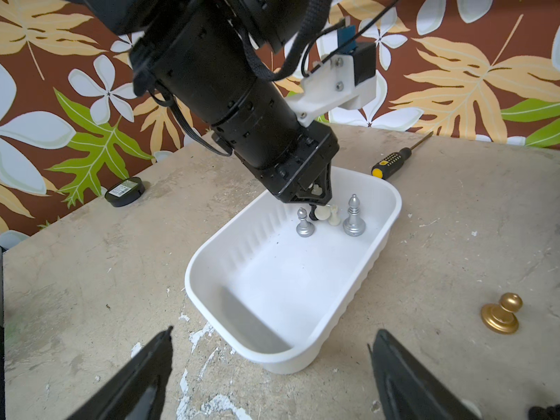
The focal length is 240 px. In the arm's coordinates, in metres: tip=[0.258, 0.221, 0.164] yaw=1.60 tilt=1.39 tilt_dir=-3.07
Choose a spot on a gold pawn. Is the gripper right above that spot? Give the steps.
Gold pawn: pixel (502, 314)
Going straight down, the gripper lands: below the image
Error right in the image ~ 0.178 m
Error up in the image ~ 0.070 m
Image right, in the arm's axes = (cos(yaw), sin(yaw)) = (cos(1.60), sin(1.60)) = (-0.029, 1.000)
Image up, in the arm's axes = (-sin(yaw), cos(yaw)) = (-1.000, -0.029)
Move = error right * image right + error up * image up = 0.178 * (-0.029, 1.000) + 0.070 * (-1.000, -0.029) = (-0.075, 0.176) m
Target = tip + move = (0.258, 0.221) + (-0.075, 0.176) = (0.183, 0.397) m
Distance to move = sqrt((-0.075)**2 + 0.176**2) = 0.191 m
Lined up (within 0.02 m)? 0.191 >= 0.02, so no
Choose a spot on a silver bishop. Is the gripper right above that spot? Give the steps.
Silver bishop: pixel (354, 218)
Going straight down, the gripper lands: below the image
Error right in the image ~ 0.084 m
Error up in the image ~ 0.197 m
Image right, in the arm's axes = (cos(yaw), sin(yaw)) = (cos(1.60), sin(1.60)) = (-0.029, 1.000)
Image up, in the arm's axes = (-sin(yaw), cos(yaw)) = (-1.000, -0.029)
Move = error right * image right + error up * image up = 0.084 * (-0.029, 1.000) + 0.197 * (-1.000, -0.029) = (-0.199, 0.078) m
Target = tip + move = (0.258, 0.221) + (-0.199, 0.078) = (0.059, 0.299) m
Distance to move = sqrt((-0.199)**2 + 0.078**2) = 0.214 m
Lined up (within 0.02 m)? 0.214 >= 0.02, so no
